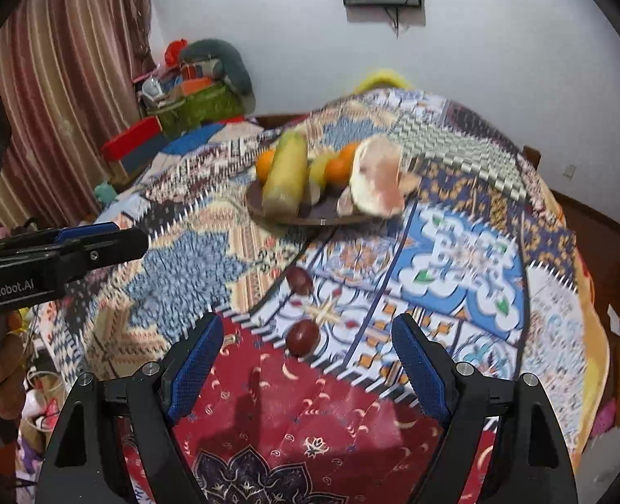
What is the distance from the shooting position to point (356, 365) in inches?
5.94

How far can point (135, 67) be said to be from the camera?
1.151 meters

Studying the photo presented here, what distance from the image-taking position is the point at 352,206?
24.2 centimetres

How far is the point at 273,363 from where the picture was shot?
0.157 meters

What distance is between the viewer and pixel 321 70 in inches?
46.83

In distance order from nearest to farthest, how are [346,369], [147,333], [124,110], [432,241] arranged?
[346,369] → [147,333] → [432,241] → [124,110]

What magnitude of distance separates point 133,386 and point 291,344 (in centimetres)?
11.3

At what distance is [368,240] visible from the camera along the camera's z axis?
0.762 feet

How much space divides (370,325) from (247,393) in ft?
0.314

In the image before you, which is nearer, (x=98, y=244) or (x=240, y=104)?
(x=98, y=244)

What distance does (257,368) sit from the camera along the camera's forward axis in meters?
0.154

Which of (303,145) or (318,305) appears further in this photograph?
(303,145)

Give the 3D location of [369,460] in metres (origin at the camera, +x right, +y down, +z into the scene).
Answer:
(0.034, 0.118, 0.105)

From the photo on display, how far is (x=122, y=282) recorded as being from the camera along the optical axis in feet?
0.694

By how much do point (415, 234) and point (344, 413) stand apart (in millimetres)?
168

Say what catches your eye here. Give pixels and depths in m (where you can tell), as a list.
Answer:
- dark plate (256,205)
- corn cob (287,174): 0.227 m

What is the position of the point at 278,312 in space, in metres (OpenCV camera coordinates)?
(-0.024, 0.046, 0.190)

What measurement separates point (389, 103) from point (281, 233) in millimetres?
430
